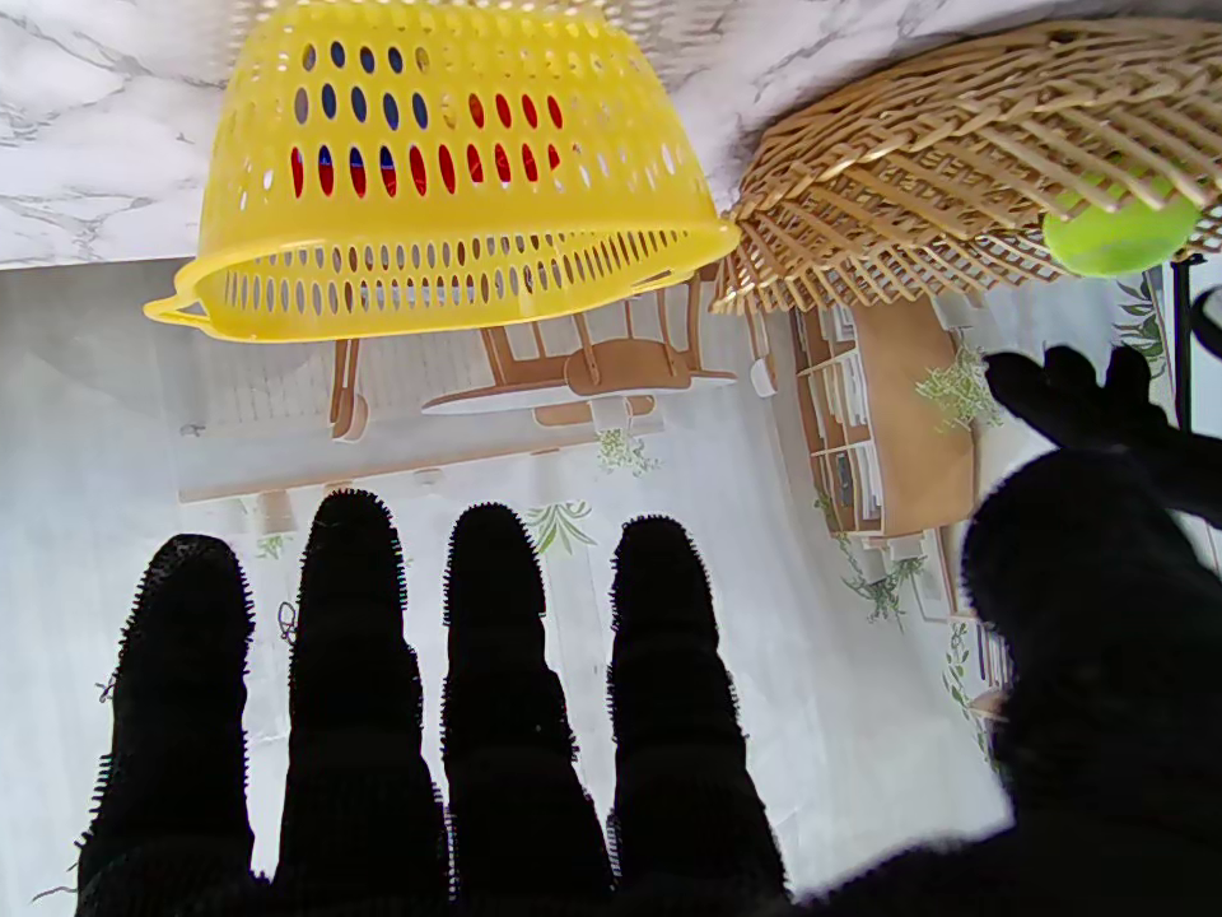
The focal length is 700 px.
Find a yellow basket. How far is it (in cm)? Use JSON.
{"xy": [460, 182], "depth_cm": 16.2}
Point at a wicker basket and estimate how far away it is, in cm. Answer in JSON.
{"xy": [1025, 125], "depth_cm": 23.1}
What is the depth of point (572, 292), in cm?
30.4
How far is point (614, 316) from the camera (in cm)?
77.7
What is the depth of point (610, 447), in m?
0.75
